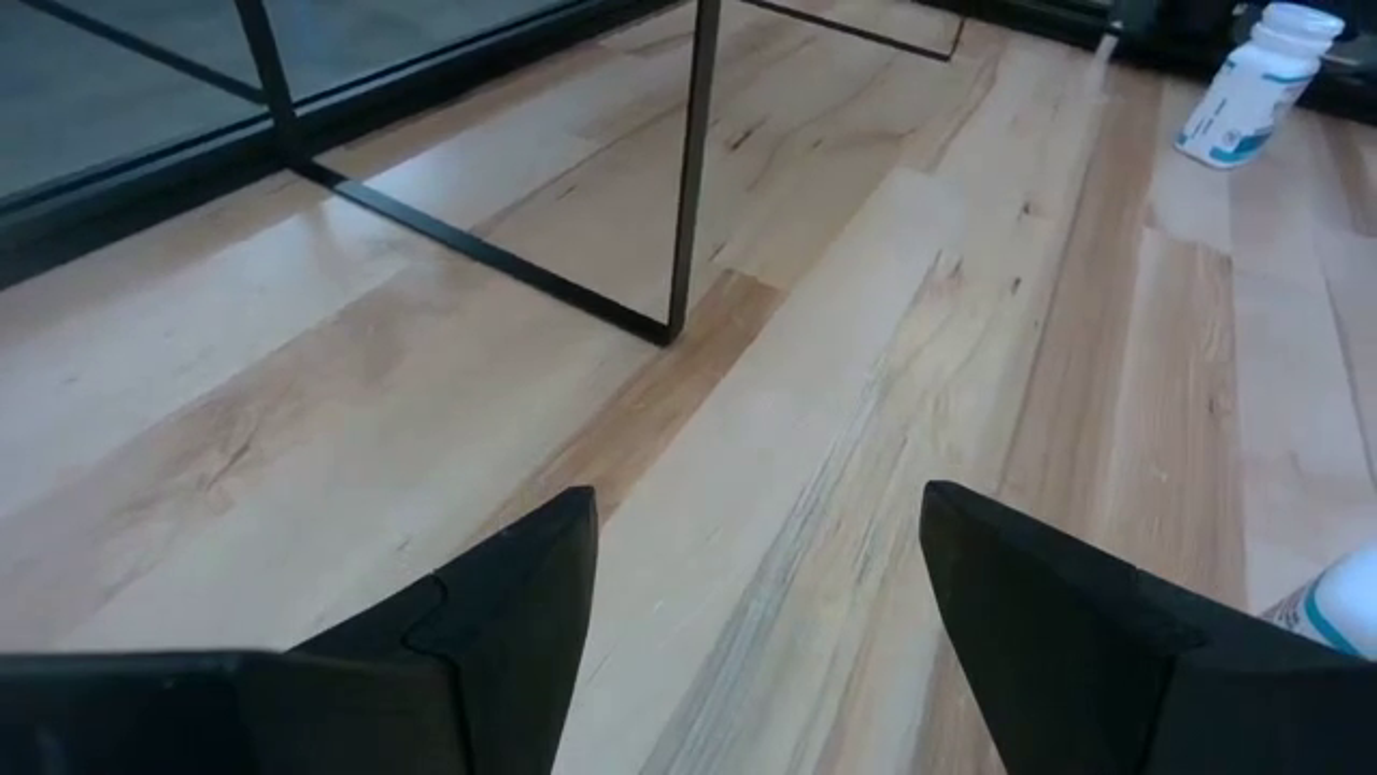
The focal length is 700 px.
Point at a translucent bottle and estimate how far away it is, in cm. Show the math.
Location: (1270, 67)
Endpoints: (1225, 61), (1289, 104)
Size in the image = √((1289 - 1225)² + (104 - 61)²) = 77 px
Physical size ≈ 4.4 cm
Distance = focal length · physical size / size in the image = 700 · 4.4 / 77 = 40.0 cm
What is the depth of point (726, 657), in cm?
17.9
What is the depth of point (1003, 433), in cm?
24.8
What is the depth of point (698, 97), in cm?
20.1
